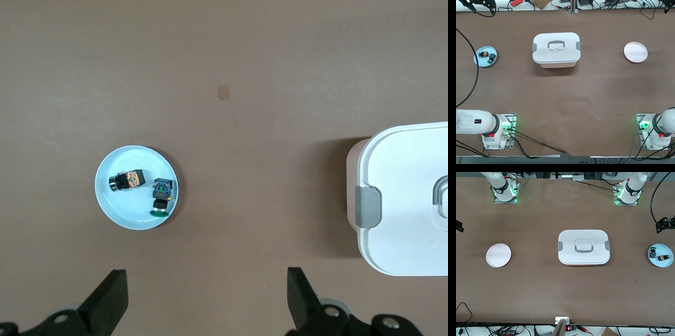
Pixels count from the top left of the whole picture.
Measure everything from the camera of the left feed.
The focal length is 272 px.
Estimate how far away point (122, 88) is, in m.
0.570
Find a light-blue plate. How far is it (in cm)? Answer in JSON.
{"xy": [118, 209], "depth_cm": 60.4}
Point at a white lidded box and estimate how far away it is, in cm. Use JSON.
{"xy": [413, 196], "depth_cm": 40.4}
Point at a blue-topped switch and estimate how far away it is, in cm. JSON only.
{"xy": [161, 194], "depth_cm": 56.5}
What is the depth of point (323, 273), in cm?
59.0
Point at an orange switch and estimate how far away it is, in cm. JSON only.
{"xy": [126, 180], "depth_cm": 57.0}
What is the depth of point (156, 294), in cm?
62.9
